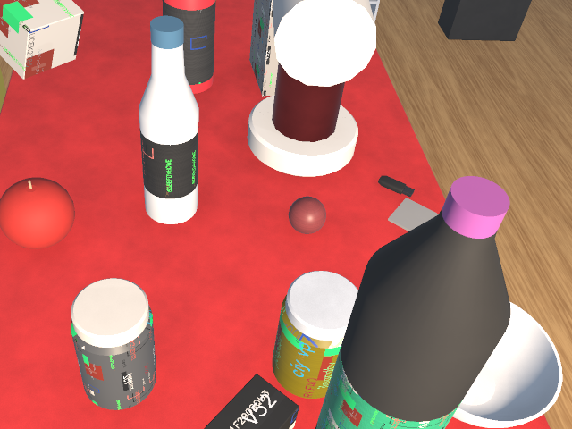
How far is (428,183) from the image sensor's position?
805mm

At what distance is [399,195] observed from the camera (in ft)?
2.57

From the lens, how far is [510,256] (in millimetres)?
1603

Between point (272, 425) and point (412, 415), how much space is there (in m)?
0.15

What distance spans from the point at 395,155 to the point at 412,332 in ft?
1.71

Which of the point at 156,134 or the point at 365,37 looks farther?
the point at 365,37

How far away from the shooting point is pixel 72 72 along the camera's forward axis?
89.2 cm

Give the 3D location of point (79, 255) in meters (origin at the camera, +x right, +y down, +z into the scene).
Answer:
(-0.220, 0.043, 0.658)

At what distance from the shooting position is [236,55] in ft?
3.19

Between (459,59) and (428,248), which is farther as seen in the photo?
(459,59)

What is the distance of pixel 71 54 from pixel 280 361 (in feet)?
1.32

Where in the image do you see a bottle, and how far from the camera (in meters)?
(424,318), 0.339 meters

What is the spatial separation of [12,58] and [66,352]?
1.009 ft

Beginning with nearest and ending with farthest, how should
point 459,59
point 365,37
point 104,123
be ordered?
1. point 365,37
2. point 104,123
3. point 459,59

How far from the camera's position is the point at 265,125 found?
79.6 cm

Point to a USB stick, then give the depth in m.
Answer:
(395, 186), 0.781 m

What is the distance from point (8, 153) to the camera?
2.485ft

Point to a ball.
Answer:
(307, 214)

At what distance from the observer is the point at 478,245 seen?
0.32 metres

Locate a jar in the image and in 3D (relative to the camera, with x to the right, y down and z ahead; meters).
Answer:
(312, 332), at (0.021, 0.094, 0.499)

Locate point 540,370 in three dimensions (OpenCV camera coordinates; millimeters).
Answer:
(236, 145, 584)
